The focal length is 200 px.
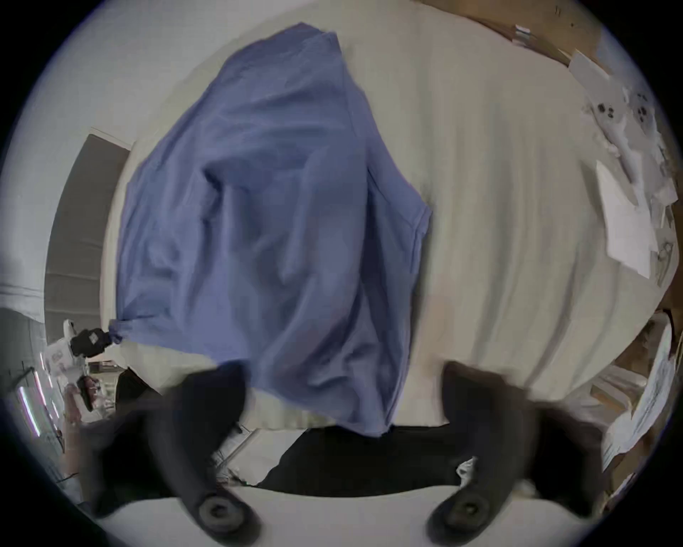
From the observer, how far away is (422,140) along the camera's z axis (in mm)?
117

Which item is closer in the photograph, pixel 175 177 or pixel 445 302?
pixel 445 302

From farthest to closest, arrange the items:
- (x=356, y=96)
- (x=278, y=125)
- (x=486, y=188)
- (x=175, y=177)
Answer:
(x=175, y=177) → (x=278, y=125) → (x=356, y=96) → (x=486, y=188)

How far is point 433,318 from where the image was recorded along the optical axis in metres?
0.157

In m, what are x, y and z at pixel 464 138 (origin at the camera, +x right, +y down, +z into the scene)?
(0.089, -0.098, 0.107)

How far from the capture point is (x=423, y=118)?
0.114 metres

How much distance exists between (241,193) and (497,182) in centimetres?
23.7

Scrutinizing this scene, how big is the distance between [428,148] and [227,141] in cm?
22.6

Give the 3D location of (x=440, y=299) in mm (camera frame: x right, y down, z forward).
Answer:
(83, 21, 155)

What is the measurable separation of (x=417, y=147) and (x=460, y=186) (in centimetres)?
4.1

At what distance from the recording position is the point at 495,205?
4.26 inches

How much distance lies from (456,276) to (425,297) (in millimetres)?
32

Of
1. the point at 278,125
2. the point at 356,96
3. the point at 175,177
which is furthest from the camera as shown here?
the point at 175,177

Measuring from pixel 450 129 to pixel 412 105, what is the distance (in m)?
0.037

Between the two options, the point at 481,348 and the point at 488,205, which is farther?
the point at 481,348

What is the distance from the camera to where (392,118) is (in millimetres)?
122

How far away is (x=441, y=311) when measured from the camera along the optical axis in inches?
6.11

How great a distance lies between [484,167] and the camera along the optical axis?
107mm

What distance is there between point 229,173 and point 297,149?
87mm

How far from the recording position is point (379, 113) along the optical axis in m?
0.129

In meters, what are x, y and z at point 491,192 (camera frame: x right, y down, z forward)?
(0.104, -0.056, 0.108)

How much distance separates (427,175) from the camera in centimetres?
11.9
